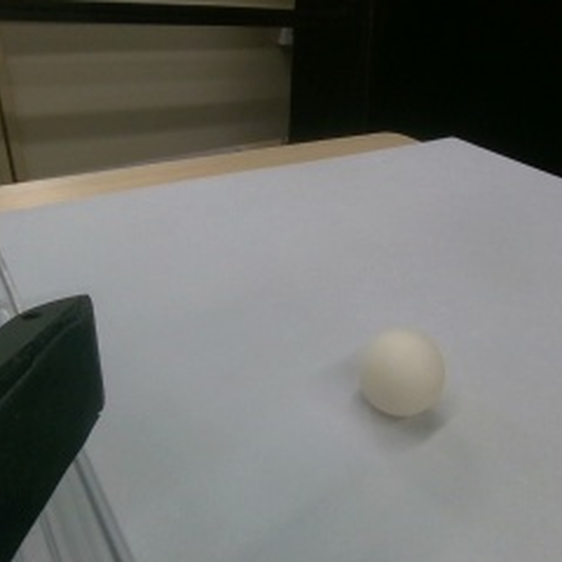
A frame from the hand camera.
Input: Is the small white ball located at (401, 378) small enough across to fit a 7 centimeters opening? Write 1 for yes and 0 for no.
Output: 1
